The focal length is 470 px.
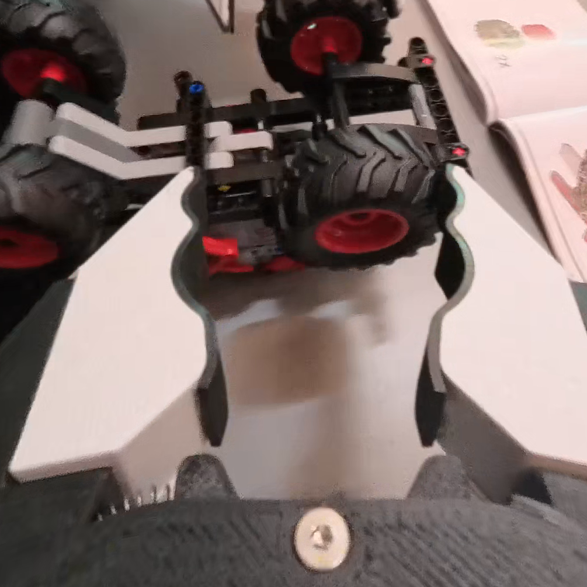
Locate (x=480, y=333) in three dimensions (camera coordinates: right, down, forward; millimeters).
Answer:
(31, 6, 79)

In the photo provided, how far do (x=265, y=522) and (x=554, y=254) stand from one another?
0.245 meters

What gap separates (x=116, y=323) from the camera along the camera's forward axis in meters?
0.084

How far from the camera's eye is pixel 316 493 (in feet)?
0.678

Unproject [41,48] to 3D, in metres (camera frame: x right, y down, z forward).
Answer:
(-0.088, -0.087, 0.157)

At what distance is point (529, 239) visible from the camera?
0.097 metres

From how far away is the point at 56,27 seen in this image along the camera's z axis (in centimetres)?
15.2

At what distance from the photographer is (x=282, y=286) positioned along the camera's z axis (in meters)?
0.239

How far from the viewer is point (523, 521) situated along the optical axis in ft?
0.181

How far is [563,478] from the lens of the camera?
0.204 ft

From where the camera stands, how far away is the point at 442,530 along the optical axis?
5.5 centimetres

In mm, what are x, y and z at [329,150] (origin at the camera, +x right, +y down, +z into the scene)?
(11, -42, 130)

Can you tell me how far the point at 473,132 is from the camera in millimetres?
279
